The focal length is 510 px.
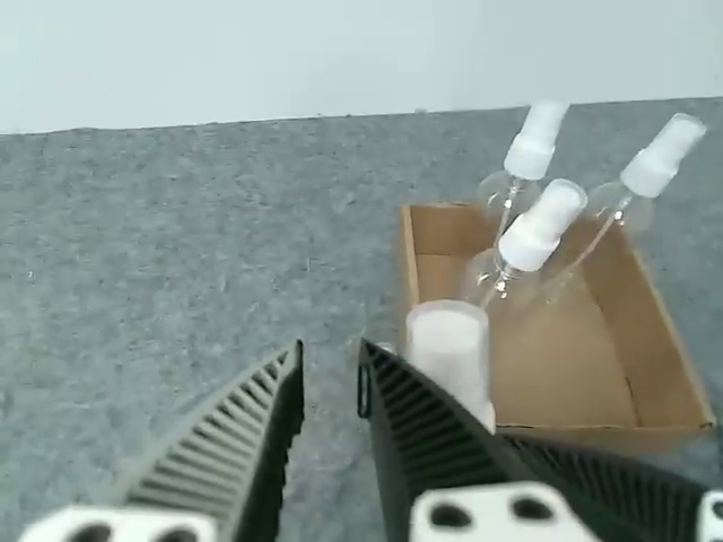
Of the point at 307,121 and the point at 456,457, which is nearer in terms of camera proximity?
the point at 456,457

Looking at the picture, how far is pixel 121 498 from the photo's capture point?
3.03 inches

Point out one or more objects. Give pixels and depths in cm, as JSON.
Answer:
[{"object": "cardboard box", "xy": [667, 374], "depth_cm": 30.0}]

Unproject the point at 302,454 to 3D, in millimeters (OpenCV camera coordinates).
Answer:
(-33, 102, 289)

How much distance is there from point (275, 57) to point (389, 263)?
0.690ft

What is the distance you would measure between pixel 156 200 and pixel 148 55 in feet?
0.39

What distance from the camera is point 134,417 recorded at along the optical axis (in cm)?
29.6

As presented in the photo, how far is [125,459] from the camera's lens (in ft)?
0.92

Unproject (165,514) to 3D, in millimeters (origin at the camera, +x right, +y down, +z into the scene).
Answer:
(-28, 34, 73)

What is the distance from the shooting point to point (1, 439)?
0.28 metres

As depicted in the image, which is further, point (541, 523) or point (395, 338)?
point (395, 338)

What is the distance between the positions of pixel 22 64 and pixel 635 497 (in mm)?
483

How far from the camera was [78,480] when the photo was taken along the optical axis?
0.27 m

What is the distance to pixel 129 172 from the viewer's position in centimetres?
42.2

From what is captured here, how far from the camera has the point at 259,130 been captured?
18.58 inches

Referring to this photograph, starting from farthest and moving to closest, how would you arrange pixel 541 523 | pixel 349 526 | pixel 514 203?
1. pixel 514 203
2. pixel 349 526
3. pixel 541 523

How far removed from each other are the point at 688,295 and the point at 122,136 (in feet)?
1.59

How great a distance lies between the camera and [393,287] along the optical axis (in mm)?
367
